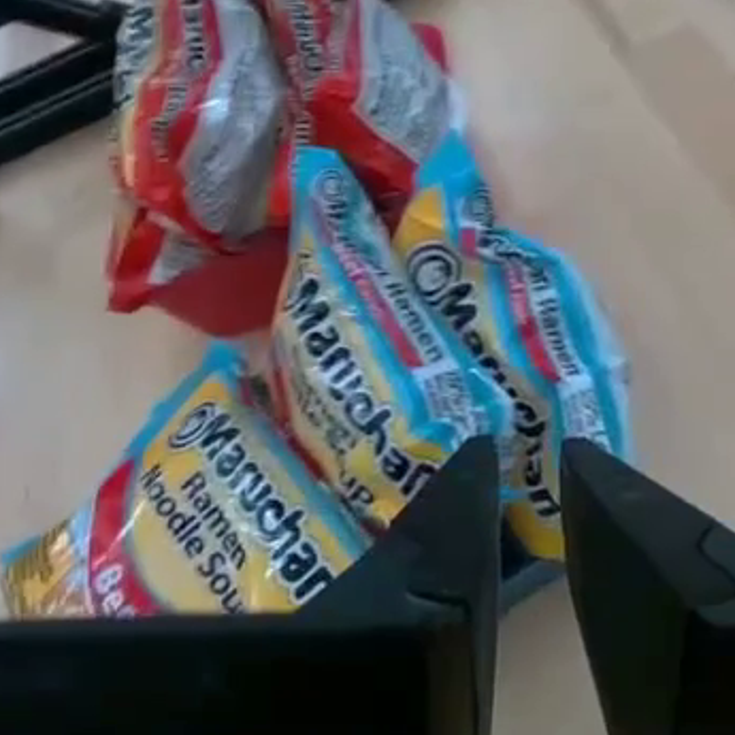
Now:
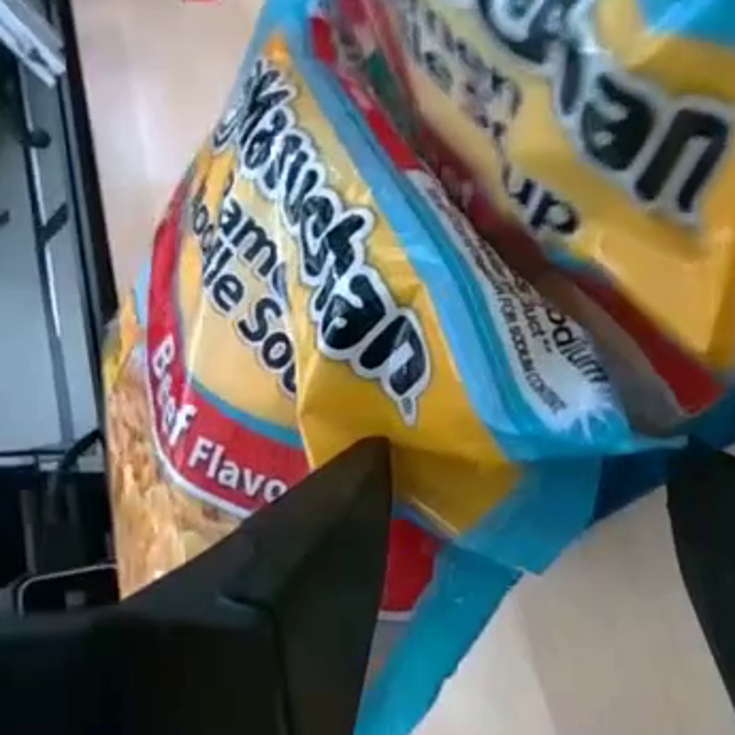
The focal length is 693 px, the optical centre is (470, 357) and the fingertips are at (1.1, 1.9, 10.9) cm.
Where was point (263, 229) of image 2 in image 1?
[221, 510]
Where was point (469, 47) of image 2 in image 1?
[335, 419]
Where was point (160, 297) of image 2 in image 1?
[106, 538]
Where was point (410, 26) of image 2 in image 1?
[304, 398]
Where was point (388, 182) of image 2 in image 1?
[312, 490]
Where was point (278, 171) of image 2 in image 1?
[238, 479]
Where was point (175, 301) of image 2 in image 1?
[126, 543]
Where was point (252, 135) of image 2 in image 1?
[218, 455]
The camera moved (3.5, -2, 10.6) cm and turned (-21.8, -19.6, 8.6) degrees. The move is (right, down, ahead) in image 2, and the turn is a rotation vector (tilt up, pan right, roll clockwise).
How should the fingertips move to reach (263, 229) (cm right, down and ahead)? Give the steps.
In image 1: (221, 510)
Lens distortion: small
Without the rotation = (221, 510) rotated by (21.8, 19.6, -8.6) degrees = (476, 256)
Shift in x = 476 - 263 = 213 px
Pixels from centre = 476 - 470 = 6 px
Depth = (focal length · move right - pixels from centre · move ahead) / shift = (693 · 3.5 - 6 · 10.6) / 213 = (2425.5 - 63.6) / 213 = 2361.9 / 213 = 11.1 cm
Right of the camera = (x - centre x) · depth / focal length = (263 - 470) · 11.1 / 693 = -3.3 cm
Down from the camera = (y - centre y) · depth / focal length = (229 - 357) · 11.1 / 693 = -2.1 cm
From the fingertips = (right, down, depth) - fingertips = (-3.3, -2.1, 11.1) - (1.1, 1.9, 10.9) = (-4.4, -4.0, 0.2) cm
Would the fingertips close on that exact spot? no
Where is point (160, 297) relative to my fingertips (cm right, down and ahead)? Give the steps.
In image 1: (106, 538)
Lens distortion: small
Without the rotation = (106, 538) rotated by (21.8, 19.6, -8.6) degrees = (387, 293)
Shift in x = 387 - 160 = 227 px
Pixels from centre = 387 - 470 = -83 px
Depth = (focal length · move right - pixels from centre · move ahead) / shift = (693 · 3.5 - (-83) · 10.6) / 227 = (2425.5 - (-879.8)) / 227 = 3305.3 / 227 = 14.6 cm
Right of the camera = (x - centre x) · depth / focal length = (160 - 470) · 14.6 / 693 = -6.5 cm
Down from the camera = (y - centre y) · depth / focal length = (297 - 357) · 14.6 / 693 = -1.3 cm
From the fingertips = (right, down, depth) - fingertips = (-6.5, -1.3, 14.6) - (1.1, 1.9, 10.9) = (-7.6, -3.2, 3.7) cm
Would the fingertips close on that exact spot? no
